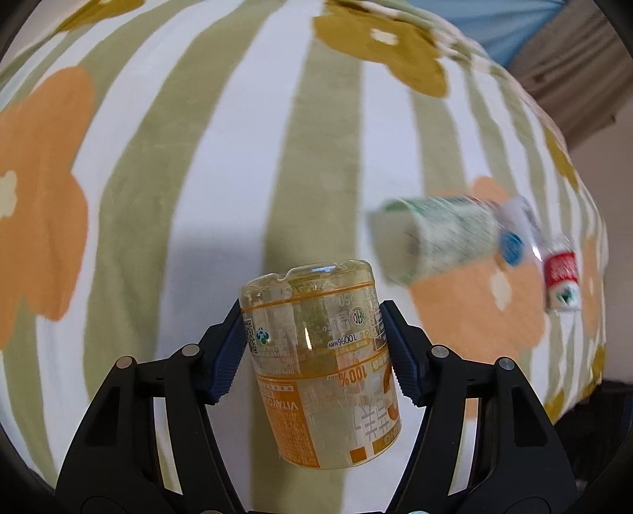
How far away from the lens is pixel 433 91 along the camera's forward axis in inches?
10.69

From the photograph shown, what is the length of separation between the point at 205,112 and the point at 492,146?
1.279 feet

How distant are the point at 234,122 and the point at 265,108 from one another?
31 millimetres

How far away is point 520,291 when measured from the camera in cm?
22.2

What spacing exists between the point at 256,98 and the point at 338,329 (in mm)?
203

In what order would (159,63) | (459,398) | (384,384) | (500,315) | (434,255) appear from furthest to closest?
(500,315)
(159,63)
(434,255)
(384,384)
(459,398)

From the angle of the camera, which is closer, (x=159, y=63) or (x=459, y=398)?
(x=459, y=398)

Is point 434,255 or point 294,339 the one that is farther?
point 434,255

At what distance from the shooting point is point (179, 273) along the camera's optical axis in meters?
0.139

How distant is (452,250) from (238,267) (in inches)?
5.42

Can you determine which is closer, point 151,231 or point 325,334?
point 325,334

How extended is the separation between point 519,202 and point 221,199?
29.1 centimetres

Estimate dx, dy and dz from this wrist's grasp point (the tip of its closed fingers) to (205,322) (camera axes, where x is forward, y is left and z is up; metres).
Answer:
(0.005, 0.069, -0.014)

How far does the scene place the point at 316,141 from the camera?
194 millimetres

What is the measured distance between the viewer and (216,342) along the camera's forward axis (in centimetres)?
7.8

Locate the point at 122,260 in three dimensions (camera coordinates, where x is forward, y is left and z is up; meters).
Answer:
(0.128, 0.132, -0.011)

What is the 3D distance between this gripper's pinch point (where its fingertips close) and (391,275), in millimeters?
69

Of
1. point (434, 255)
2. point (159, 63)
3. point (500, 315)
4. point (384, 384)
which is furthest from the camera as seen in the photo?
point (500, 315)

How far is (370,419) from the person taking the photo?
0.066 meters

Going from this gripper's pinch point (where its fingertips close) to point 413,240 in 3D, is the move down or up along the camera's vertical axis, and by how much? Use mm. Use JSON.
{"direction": "up", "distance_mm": 37}

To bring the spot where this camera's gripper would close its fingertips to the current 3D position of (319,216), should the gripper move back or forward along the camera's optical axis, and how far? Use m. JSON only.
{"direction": "forward", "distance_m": 0.046}

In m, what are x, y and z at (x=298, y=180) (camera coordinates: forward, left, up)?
(0.180, 0.013, 0.048)

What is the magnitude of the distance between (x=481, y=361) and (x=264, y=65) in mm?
369

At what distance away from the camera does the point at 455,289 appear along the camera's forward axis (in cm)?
19.6

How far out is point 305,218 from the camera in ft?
0.569

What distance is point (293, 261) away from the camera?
6.39 inches

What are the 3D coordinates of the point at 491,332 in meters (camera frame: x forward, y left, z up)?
(0.194, -0.183, -0.092)
